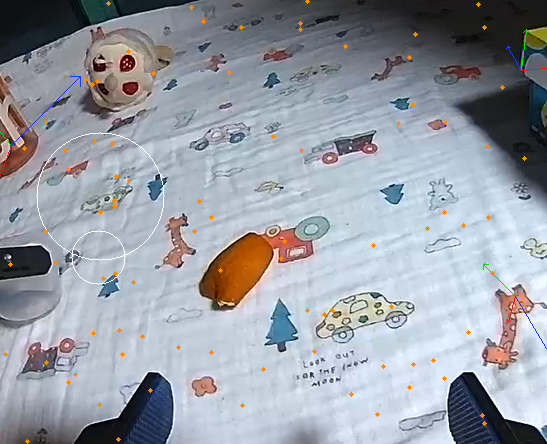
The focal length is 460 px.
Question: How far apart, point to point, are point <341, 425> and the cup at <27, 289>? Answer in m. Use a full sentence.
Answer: A string stretched from point <341, 425> to the cup at <27, 289> would measure 0.223 m.

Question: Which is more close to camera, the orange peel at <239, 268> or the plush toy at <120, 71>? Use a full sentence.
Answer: Of the orange peel at <239, 268> and the plush toy at <120, 71>, nearest the camera position is the orange peel.

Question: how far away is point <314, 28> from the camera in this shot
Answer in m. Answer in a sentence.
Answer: The distance from the camera to point <314, 28> comes out to 0.523 m.

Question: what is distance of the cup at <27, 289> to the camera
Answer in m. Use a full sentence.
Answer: Measured from the camera, the cup at <27, 289> is 0.280 m away.

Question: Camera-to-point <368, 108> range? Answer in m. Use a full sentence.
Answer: Relative to the camera, point <368, 108> sits at a depth of 0.368 m.

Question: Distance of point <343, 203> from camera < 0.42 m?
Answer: Yes.

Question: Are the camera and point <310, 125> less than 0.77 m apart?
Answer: Yes.

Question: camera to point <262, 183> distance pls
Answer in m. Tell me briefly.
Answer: Point <262, 183> has a depth from the camera of 0.332 m.

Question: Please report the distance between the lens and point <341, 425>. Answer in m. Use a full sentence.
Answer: By my estimate, point <341, 425> is 0.193 m from the camera.

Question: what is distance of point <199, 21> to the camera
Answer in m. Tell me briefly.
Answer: Along the camera's viewing axis, point <199, 21> is 0.618 m out.

